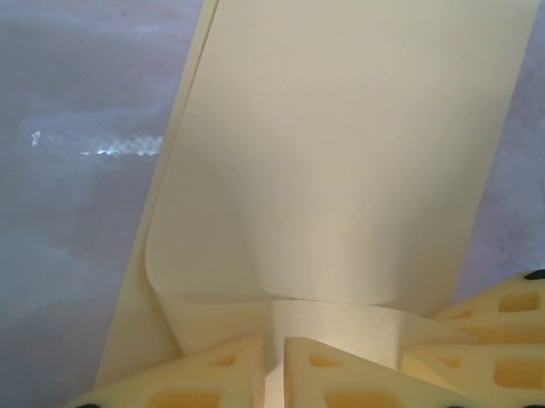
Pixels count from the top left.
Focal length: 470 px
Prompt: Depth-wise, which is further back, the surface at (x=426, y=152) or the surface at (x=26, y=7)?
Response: the surface at (x=426, y=152)

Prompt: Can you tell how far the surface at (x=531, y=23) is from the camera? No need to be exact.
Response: about 14 centimetres

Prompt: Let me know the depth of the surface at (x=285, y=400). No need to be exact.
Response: about 10 centimetres

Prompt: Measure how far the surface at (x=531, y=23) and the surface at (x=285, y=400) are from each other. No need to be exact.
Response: about 13 centimetres

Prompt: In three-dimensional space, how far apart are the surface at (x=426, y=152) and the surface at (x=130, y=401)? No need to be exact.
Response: about 9 centimetres

